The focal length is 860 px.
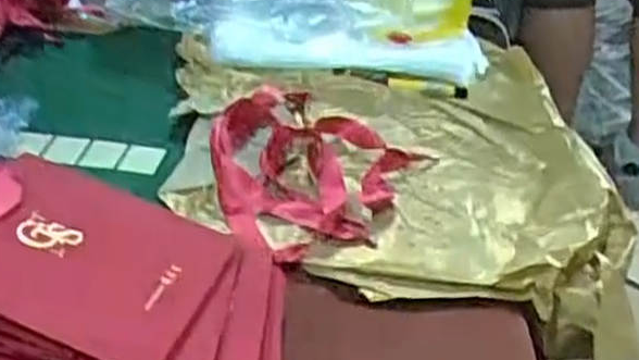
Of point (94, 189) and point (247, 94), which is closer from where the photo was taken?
point (94, 189)

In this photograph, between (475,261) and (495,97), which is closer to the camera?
(475,261)

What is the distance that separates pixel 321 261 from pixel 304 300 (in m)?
0.038

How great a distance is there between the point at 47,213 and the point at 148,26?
1.260 ft

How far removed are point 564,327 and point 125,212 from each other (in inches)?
12.40

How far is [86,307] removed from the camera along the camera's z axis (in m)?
0.462

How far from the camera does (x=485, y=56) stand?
2.863ft

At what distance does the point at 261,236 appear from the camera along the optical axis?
0.599 metres

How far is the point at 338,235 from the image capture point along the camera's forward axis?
59.8 cm

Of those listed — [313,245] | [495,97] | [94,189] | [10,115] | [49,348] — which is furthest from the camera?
[495,97]

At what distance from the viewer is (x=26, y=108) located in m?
0.684

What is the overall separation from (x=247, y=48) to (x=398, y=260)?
0.328m

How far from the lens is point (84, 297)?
0.461 meters

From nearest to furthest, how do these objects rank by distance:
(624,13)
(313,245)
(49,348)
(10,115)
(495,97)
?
(49,348) < (313,245) < (10,115) < (495,97) < (624,13)

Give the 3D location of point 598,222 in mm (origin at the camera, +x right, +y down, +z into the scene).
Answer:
(193, 29, 599)

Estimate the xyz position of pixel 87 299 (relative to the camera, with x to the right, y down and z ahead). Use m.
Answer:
(-0.124, 0.064, 0.461)

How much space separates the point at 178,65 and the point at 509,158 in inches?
12.65

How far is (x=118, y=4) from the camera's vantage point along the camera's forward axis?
2.737 feet

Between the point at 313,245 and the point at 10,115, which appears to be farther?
the point at 10,115

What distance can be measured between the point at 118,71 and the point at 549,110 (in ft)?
1.295

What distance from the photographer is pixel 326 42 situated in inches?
32.44

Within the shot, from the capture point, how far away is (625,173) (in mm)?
1630

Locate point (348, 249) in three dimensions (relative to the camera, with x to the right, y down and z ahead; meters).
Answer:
(0.020, 0.047, 0.585)
